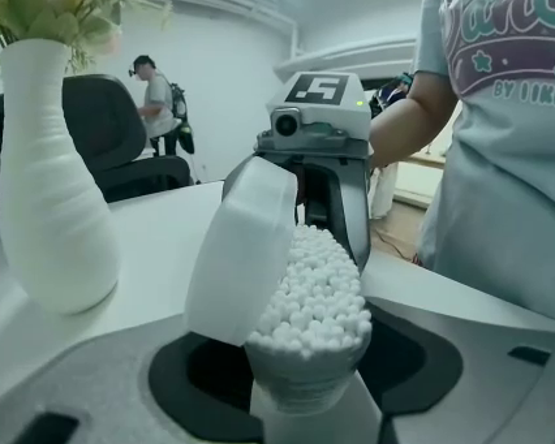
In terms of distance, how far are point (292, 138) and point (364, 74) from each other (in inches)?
124.81

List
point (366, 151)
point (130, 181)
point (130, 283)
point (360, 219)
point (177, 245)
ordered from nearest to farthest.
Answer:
point (360, 219)
point (366, 151)
point (130, 283)
point (177, 245)
point (130, 181)

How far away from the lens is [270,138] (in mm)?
158

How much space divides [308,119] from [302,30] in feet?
12.292

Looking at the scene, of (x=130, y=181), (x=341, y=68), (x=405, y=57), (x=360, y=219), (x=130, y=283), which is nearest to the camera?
(x=360, y=219)

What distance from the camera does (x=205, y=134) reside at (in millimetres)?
2572

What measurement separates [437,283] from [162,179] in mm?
509

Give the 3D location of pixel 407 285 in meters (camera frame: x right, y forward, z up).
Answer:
(0.115, 0.153, -0.061)

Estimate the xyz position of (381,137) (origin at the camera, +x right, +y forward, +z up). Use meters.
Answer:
(0.158, 0.259, 0.129)

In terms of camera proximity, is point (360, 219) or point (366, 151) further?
point (366, 151)

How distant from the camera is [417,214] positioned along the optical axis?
2011 millimetres

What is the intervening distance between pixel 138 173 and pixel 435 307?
502 millimetres

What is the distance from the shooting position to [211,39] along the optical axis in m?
2.051

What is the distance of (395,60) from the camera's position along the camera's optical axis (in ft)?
5.452

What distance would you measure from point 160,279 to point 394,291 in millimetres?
208

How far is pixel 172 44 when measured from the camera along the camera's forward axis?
181.8 centimetres

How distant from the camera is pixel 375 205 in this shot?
1.849 metres

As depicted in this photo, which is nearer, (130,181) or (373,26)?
(130,181)

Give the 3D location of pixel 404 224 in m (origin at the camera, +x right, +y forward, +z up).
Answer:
(1.341, 1.841, -0.052)

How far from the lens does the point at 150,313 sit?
13.6 centimetres

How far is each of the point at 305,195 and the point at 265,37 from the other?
372.9cm

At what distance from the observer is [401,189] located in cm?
238.5

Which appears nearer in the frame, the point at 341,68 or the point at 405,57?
the point at 405,57
